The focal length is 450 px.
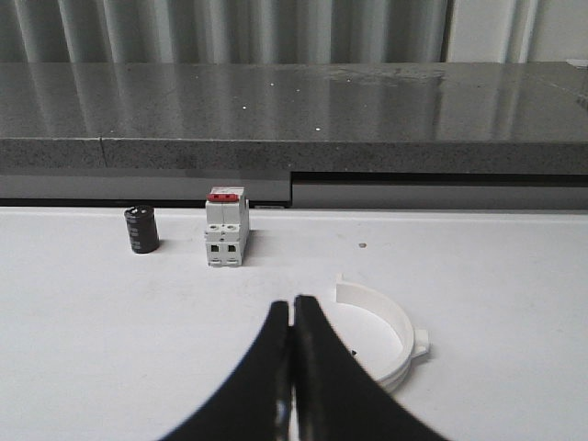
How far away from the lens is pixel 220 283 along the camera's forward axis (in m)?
0.448

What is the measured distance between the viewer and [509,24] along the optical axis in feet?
3.230

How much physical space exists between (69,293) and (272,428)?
43.1 centimetres

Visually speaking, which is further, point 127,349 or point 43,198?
point 43,198

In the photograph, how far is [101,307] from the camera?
418 mm

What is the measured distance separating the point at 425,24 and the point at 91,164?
776 millimetres

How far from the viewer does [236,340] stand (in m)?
0.377

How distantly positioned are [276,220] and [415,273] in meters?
0.188

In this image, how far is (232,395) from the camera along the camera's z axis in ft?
0.238

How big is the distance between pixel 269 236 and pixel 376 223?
133 millimetres

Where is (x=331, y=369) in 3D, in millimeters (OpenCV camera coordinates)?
(7, 28, 80)

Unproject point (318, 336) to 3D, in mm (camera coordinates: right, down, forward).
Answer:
(6, 26, 92)

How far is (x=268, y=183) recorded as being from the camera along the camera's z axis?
58.7 cm

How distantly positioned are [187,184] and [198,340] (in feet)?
0.830

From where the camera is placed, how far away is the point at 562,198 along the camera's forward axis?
0.577 m

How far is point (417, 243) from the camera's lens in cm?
51.4

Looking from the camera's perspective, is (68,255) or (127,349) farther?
(68,255)

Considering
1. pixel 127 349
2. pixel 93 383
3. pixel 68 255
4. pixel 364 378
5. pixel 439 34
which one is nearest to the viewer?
pixel 364 378

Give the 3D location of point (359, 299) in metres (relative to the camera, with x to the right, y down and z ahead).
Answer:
(0.062, 0.082, 0.412)

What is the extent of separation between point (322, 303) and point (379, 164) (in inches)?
8.16

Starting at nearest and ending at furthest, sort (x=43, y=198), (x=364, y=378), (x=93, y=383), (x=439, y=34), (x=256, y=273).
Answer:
(x=364, y=378) → (x=93, y=383) → (x=256, y=273) → (x=43, y=198) → (x=439, y=34)

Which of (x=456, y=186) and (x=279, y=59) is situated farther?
(x=279, y=59)

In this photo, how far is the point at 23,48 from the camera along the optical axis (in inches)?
41.62
